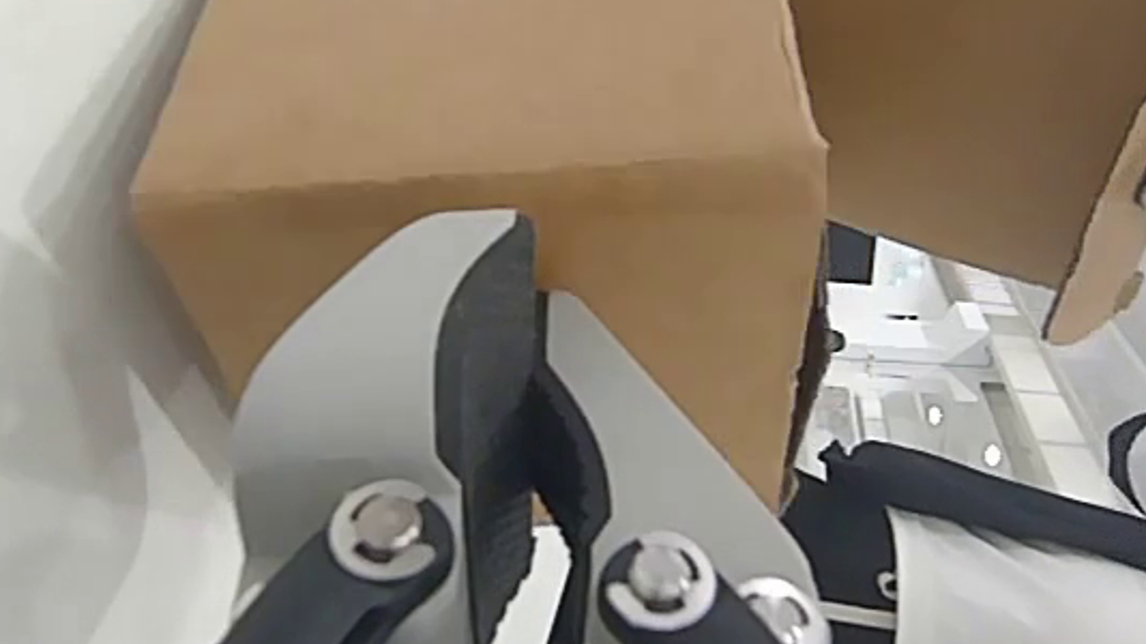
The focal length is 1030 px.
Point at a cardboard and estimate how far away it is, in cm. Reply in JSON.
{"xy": [677, 48], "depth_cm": 12.4}
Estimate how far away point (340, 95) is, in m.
0.130
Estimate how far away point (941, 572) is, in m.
0.784
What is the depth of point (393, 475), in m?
0.086
